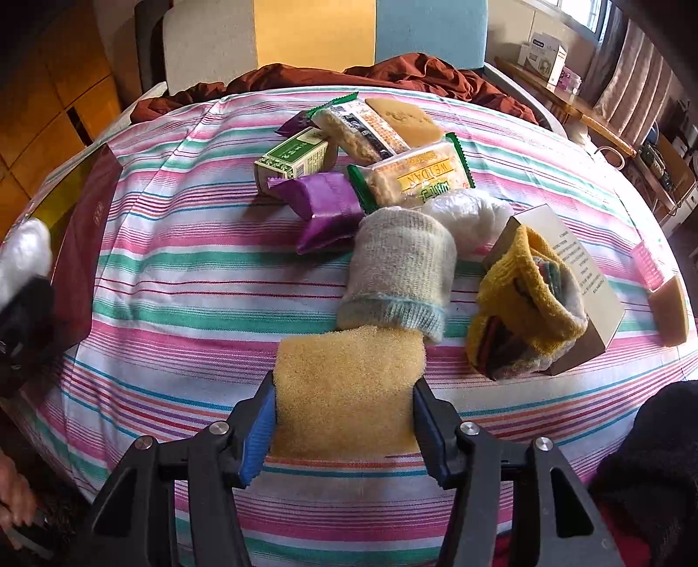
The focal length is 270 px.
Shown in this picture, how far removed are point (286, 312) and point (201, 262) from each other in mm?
75

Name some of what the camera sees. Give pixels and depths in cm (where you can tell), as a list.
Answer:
- yellow rolled sock (528, 305): 9.9 cm
- cardboard box (590, 292)
- brown blanket (393, 72)
- soap bar (670, 310)
- grey rolled sock (397, 275): 11.6 cm
- yellow sponge (349, 388): 10.0 cm

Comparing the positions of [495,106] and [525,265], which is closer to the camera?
[525,265]

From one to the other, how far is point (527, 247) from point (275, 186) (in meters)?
0.148

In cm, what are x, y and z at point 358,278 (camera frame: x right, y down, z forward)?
(0.7, -1.2, 12.3)

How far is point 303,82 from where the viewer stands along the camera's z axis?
0.308 m

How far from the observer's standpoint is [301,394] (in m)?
0.101

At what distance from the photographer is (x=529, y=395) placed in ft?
0.421

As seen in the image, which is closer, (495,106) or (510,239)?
(510,239)

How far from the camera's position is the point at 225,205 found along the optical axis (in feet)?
0.627

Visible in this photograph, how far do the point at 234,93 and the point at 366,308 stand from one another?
1.488 ft

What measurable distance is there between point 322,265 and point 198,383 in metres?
0.103

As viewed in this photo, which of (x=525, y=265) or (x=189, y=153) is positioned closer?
(x=525, y=265)

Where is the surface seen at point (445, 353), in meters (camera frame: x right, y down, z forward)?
(0.058, 0.028, 0.142)

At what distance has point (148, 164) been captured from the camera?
0.748ft

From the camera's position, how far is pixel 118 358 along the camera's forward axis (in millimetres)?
137

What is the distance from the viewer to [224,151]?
22.7cm

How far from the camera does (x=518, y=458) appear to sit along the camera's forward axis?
0.197 feet
